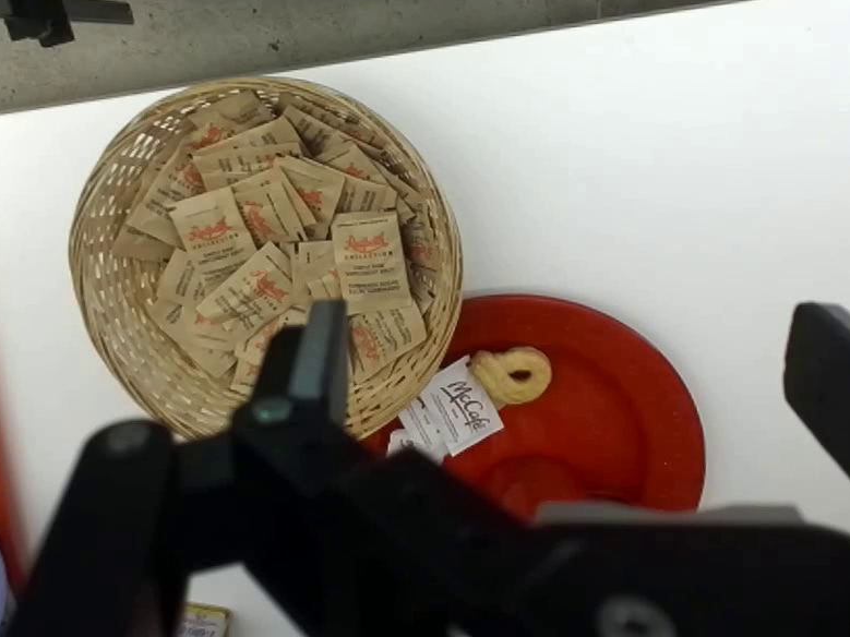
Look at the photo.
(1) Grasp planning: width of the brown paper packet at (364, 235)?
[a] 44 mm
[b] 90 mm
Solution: a
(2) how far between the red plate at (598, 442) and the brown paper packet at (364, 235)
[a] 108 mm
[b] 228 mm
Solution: b
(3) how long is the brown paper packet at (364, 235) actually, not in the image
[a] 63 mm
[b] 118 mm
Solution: a
